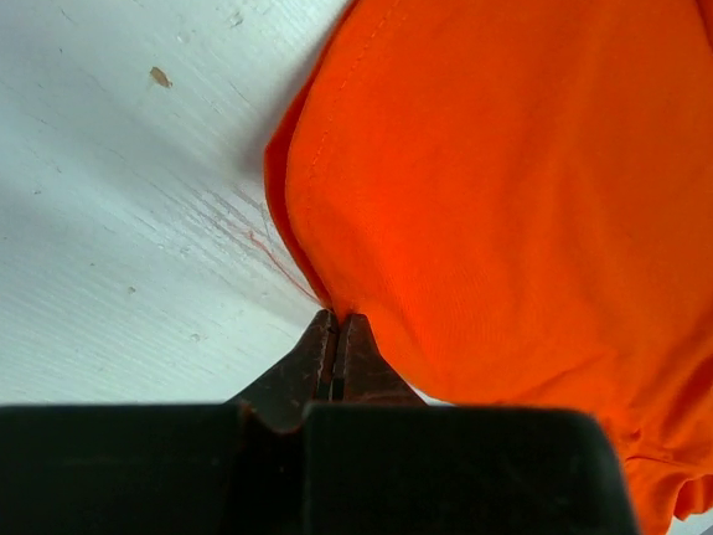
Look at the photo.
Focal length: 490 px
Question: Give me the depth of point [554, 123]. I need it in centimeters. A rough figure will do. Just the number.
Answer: 20

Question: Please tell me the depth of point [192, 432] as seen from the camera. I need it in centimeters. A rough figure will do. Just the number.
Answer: 3

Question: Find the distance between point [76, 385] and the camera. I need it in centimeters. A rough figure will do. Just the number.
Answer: 20

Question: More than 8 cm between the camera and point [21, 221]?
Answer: yes

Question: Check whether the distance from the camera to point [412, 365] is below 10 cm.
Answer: no

